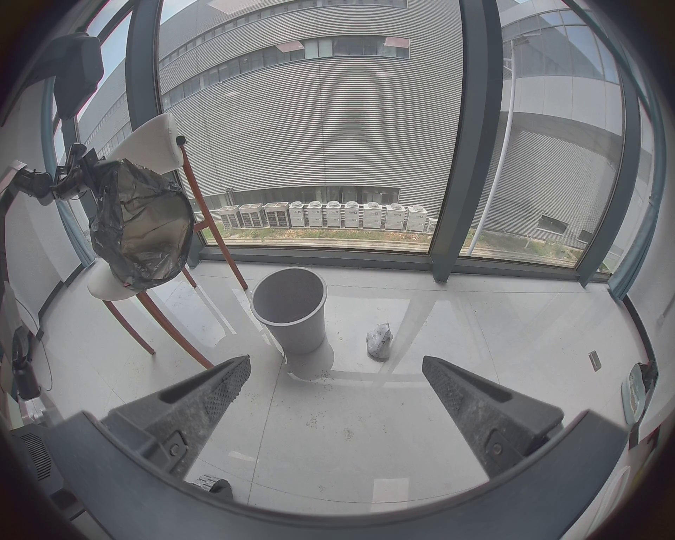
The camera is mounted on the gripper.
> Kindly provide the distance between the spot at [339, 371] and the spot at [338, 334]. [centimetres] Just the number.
13.6
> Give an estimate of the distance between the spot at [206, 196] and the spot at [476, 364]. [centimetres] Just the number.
137.6
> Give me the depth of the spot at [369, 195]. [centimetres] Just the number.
71.2
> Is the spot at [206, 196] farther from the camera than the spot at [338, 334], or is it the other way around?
spot at [206, 196]
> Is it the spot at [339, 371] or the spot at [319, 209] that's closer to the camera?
spot at [339, 371]
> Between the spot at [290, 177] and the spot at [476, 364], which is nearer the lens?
spot at [476, 364]
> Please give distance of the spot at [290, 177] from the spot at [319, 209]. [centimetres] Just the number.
18.1
